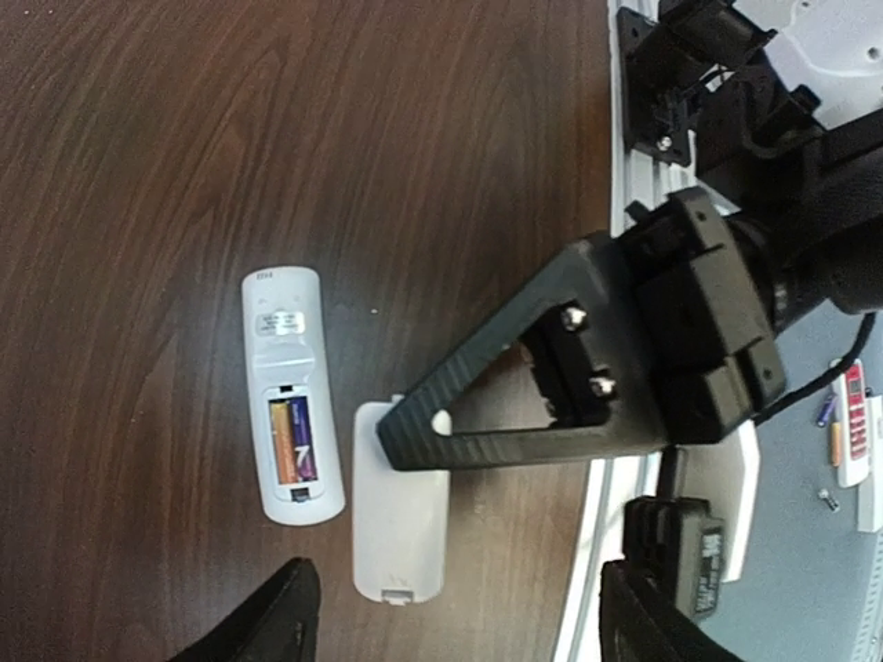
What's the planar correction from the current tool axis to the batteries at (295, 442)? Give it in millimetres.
Go 85 millimetres left and 54 millimetres down.

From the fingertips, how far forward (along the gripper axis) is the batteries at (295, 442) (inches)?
Estimated 4.9 inches.

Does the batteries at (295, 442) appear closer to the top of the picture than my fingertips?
Yep.

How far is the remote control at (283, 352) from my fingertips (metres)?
About 0.176 metres from the remote control at (283, 352).

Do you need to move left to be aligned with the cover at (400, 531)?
Yep.

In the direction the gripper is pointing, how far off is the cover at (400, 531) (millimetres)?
Approx. 30 millimetres.

